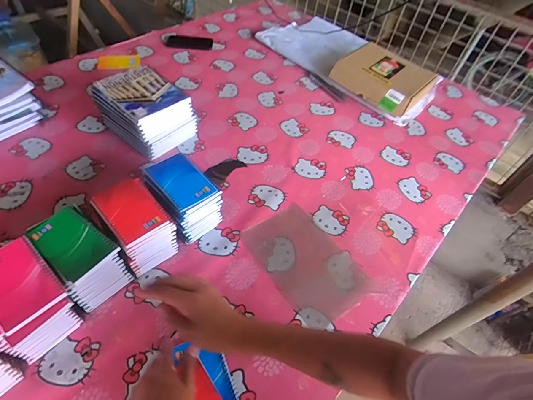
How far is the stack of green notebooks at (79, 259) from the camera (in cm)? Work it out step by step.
Edge pixels: (53, 215), (112, 296)
True span ≈ 17.4 cm
Apparent span = √((112 - 53)² + (296 - 215)²) = 100 px
Focal length ≈ 310 px
Depth = focal length · true span / apparent span = 310 · 17.4 / 100 = 53.9 cm
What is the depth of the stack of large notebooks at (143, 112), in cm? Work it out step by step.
Edge pixels: (119, 72), (160, 156)
True span ≈ 24.2 cm
Apparent span = √((160 - 119)² + (156 - 72)²) = 93 px
Depth = focal length · true span / apparent span = 310 · 24.2 / 93 = 80.7 cm
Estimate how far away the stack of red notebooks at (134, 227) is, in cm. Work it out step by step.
Edge pixels: (115, 184), (164, 261)
True span ≈ 17.4 cm
Apparent span = √((164 - 115)² + (261 - 184)²) = 91 px
Depth = focal length · true span / apparent span = 310 · 17.4 / 91 = 59.3 cm
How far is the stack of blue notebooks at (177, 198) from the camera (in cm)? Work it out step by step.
Edge pixels: (164, 159), (212, 229)
True span ≈ 17.3 cm
Apparent span = √((212 - 164)² + (229 - 159)²) = 85 px
Depth = focal length · true span / apparent span = 310 · 17.3 / 85 = 63.1 cm
